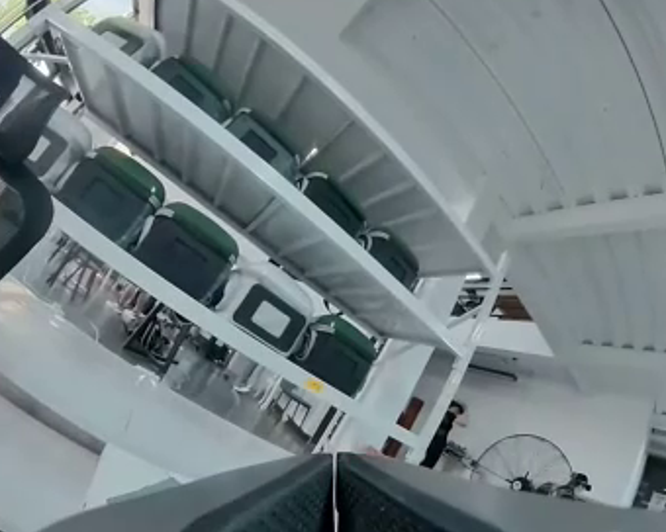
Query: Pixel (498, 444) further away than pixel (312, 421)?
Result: no
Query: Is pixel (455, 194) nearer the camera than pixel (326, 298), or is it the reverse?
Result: pixel (326, 298)
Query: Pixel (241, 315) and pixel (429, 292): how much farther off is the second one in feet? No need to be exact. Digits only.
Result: 3
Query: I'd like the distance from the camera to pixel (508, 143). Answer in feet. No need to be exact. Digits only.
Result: 6
